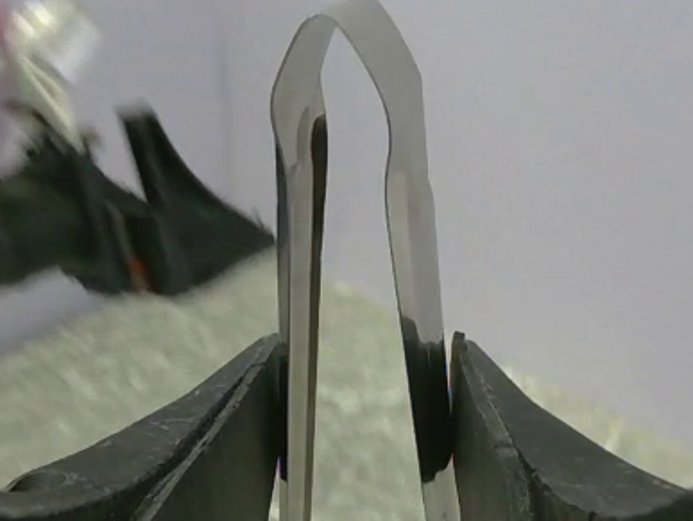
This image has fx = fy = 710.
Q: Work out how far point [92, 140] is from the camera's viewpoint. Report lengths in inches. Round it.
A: 15
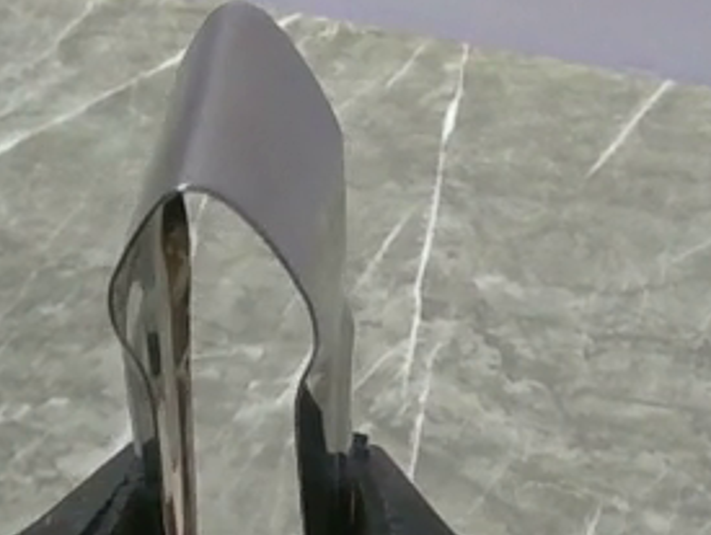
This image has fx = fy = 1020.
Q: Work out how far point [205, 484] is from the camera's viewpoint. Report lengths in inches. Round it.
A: 14
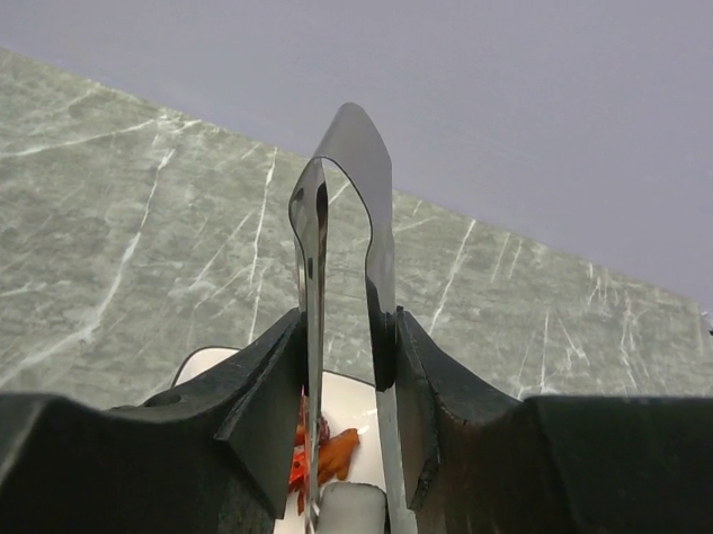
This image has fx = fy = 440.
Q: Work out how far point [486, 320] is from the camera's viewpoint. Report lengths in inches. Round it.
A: 17
